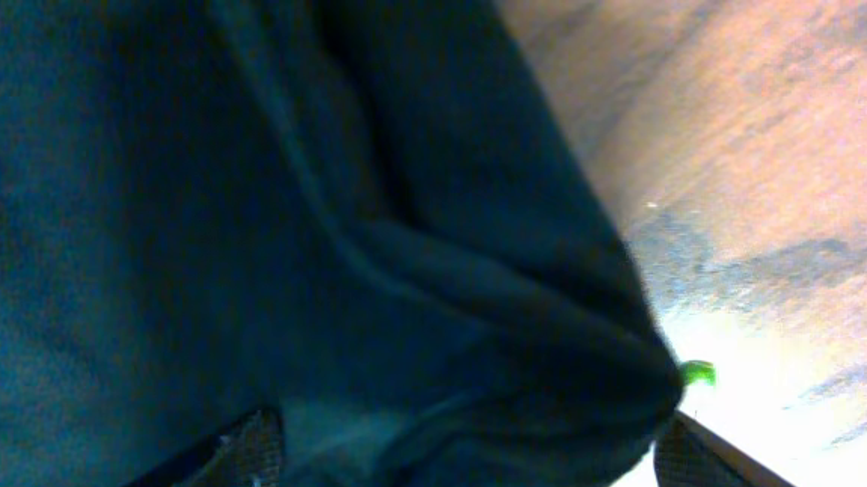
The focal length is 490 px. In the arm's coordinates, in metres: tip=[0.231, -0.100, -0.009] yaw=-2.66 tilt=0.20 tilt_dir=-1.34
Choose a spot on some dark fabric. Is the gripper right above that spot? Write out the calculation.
Dark fabric: at (302, 234)
Spot straight below the gripper: (465, 439)
Offset right in the image: about -0.027 m
Offset up in the image: about 0.043 m
Image right, in the arm's axes = (cos(yaw), sin(yaw)) = (cos(-2.66), sin(-2.66)) = (-0.886, -0.463)
Image up, in the arm's axes = (-sin(yaw), cos(yaw)) = (0.463, -0.886)
Move = offset right * image right + offset up * image up = -0.027 * (-0.886, -0.463) + 0.043 * (0.463, -0.886) = (0.044, -0.026) m
Goal = tip + move = (0.231, -0.100) + (0.044, -0.026) = (0.275, -0.126) m
Length of the move = sqrt(0.044^2 + (-0.026)^2) = 0.051 m
Lined up (within 0.02 m)? 0.051 >= 0.02, so no
